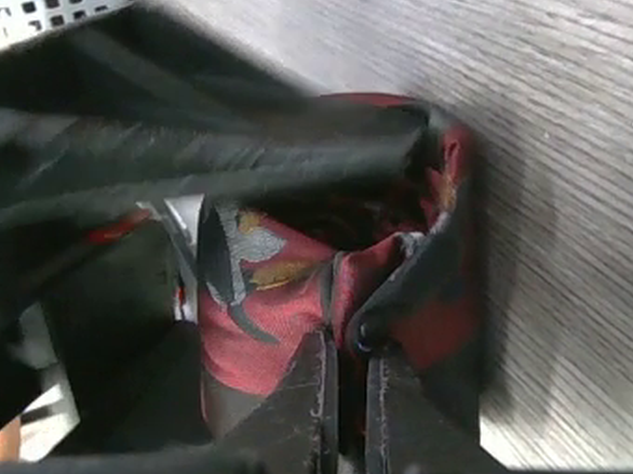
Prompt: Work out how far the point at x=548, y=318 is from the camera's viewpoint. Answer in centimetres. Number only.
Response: 14.5

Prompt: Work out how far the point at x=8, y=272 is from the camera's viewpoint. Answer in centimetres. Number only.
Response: 17.2

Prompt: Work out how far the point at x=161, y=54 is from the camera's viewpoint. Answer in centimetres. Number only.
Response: 18.3

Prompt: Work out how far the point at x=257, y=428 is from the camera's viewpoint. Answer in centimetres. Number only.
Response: 9.4

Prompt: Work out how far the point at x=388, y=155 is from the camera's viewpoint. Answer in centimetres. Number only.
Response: 15.4

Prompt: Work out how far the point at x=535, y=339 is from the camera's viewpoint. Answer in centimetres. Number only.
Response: 15.1

